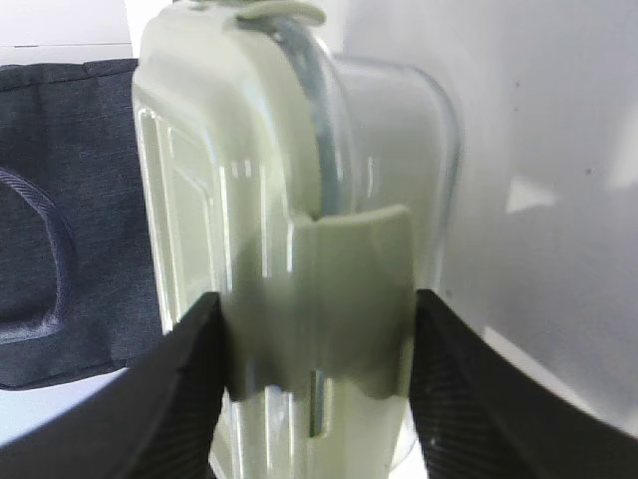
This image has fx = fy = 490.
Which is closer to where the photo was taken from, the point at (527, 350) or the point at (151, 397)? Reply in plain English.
The point at (151, 397), I think.
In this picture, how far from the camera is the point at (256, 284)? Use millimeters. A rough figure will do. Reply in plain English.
That's 91 millimeters.
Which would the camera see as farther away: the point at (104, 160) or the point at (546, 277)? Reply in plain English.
That would be the point at (104, 160).
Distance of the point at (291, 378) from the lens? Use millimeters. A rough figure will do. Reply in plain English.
90 millimeters or so.
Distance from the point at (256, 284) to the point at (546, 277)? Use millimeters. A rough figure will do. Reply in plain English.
Around 60 millimeters.
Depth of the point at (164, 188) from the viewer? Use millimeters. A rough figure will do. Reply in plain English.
Maybe 146 millimeters.
